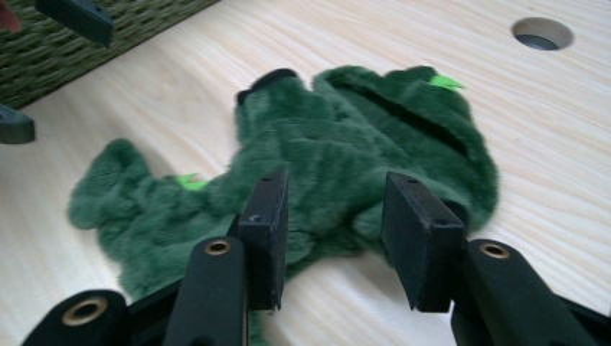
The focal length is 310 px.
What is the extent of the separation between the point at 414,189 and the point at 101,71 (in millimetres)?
335

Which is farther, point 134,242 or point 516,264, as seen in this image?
point 134,242

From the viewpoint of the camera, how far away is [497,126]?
230mm

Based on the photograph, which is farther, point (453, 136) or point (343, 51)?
point (343, 51)

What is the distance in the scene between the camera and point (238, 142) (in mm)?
242

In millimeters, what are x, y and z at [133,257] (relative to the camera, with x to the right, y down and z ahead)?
(-95, 47, 172)

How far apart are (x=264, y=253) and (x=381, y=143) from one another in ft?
0.476

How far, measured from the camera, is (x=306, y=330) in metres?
0.169

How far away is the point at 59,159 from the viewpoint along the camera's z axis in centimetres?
25.1

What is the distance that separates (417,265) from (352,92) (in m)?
0.184

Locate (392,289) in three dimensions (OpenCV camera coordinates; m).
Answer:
(0.049, 0.066, 0.176)

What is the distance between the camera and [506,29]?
0.943 ft

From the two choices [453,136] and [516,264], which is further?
[453,136]

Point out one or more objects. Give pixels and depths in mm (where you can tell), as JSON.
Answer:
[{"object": "dark green plush garment", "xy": [345, 144], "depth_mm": 178}, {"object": "green woven basket", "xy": [104, 52]}]

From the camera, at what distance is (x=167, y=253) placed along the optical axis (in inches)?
6.64

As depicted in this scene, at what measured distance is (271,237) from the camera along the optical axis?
0.070m

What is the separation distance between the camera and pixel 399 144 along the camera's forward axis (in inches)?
8.61

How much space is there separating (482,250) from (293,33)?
0.293 m
